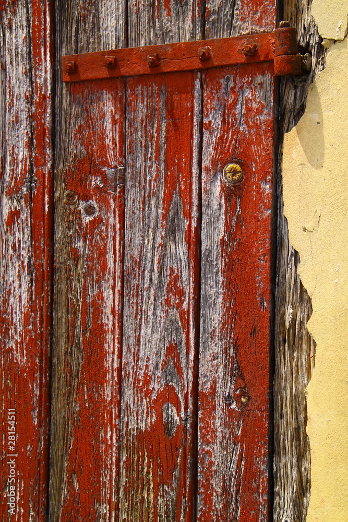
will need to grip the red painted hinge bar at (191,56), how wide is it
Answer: 3.7cm
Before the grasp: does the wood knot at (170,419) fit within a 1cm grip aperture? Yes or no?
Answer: no
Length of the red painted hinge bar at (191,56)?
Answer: 33.1cm
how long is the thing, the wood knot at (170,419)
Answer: 4.8cm
